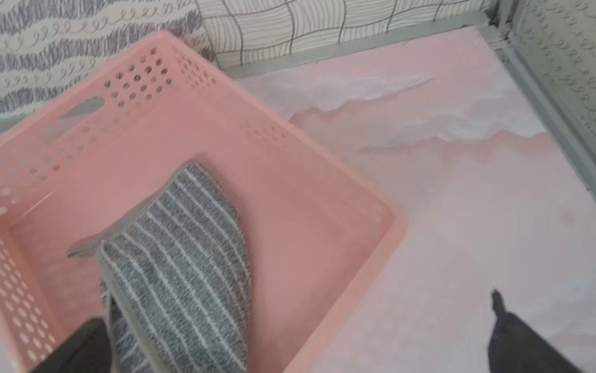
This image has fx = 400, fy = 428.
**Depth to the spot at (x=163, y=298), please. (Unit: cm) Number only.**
34.2

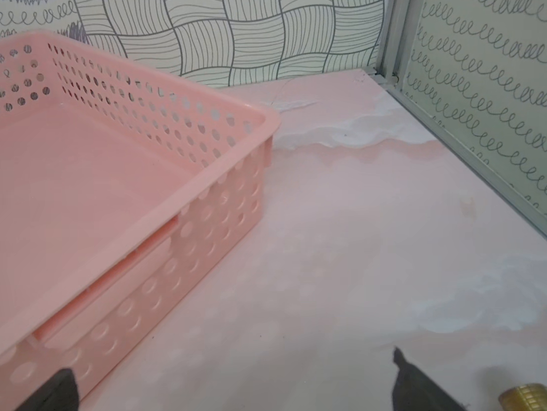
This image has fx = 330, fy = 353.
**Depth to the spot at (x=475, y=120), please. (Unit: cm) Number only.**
38.3

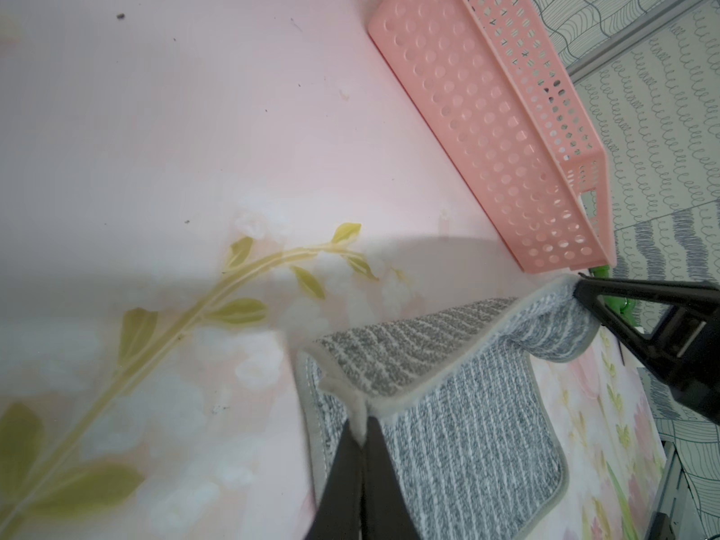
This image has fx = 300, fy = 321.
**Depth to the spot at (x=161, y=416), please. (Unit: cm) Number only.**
12.8

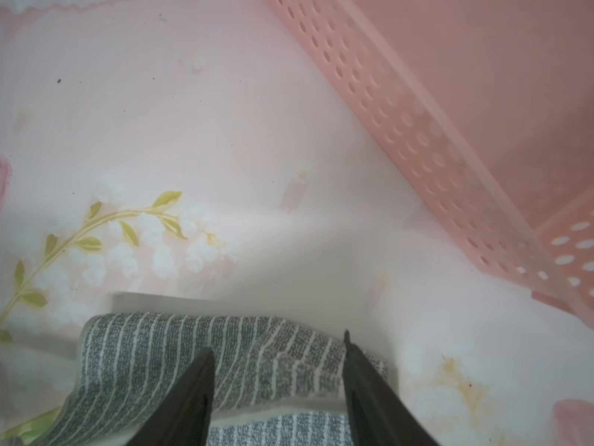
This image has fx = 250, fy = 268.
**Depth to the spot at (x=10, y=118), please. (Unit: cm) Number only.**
23.1

